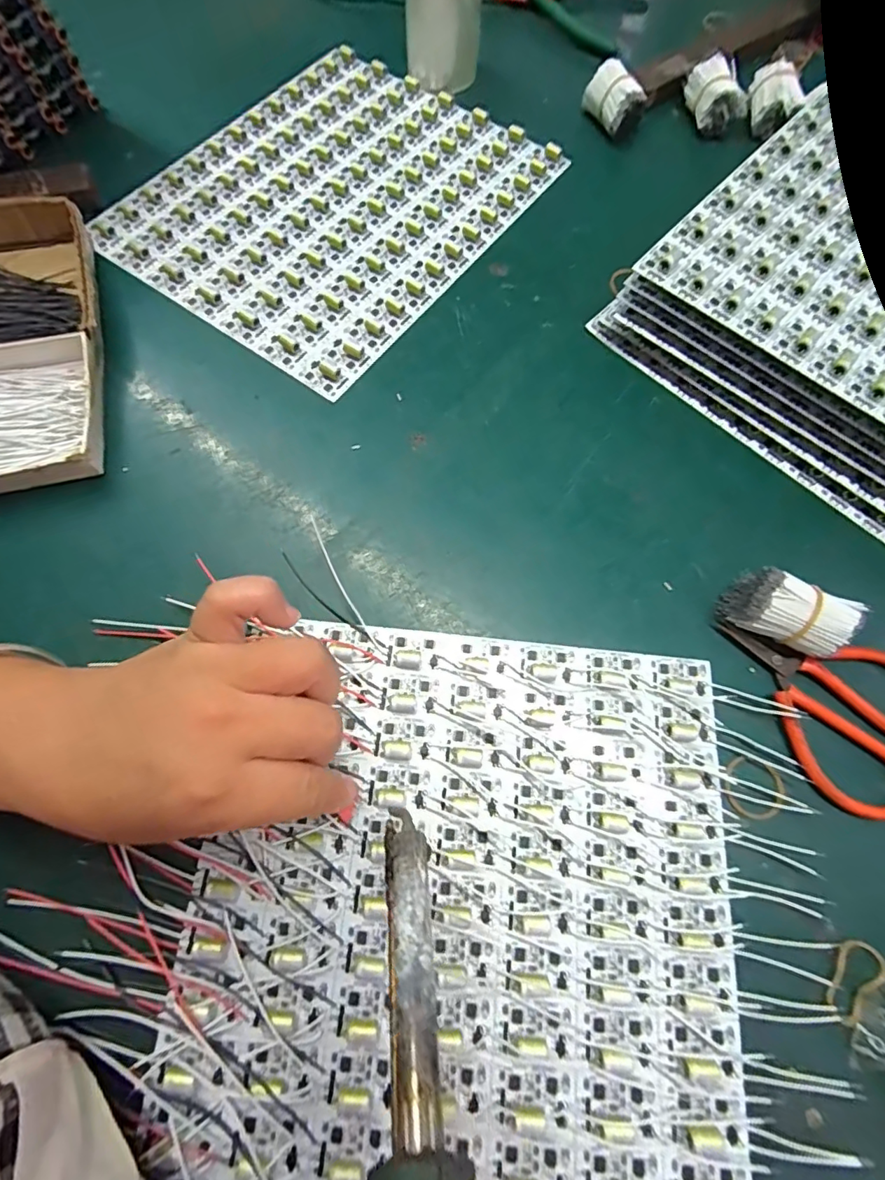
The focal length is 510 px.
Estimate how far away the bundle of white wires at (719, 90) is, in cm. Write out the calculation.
Edges: (696, 65), (726, 131)
Real span ≈ 5.8 cm
Span in pixels = sqrt((726 - 696)^2 + (131 - 65)^2) = 72 px
Depth = focal length * real span / span in pixels = 510 * 5.8 / 72 = 41.1 cm
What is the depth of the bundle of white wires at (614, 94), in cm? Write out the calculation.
Edges: (592, 76), (638, 122)
Real span ≈ 5.1 cm
Span in pixels = sqrt((638 - 592)^2 + (122 - 76)^2) = 65 px
Depth = focal length * real span / span in pixels = 510 * 5.1 / 65 = 40.0 cm
